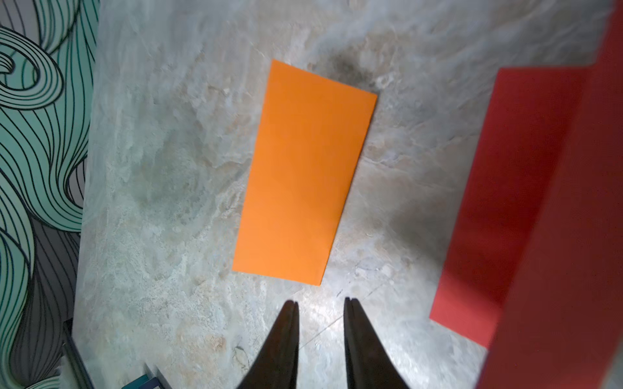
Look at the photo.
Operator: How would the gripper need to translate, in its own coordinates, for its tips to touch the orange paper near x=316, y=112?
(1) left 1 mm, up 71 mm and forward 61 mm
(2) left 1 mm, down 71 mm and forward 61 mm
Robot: 1
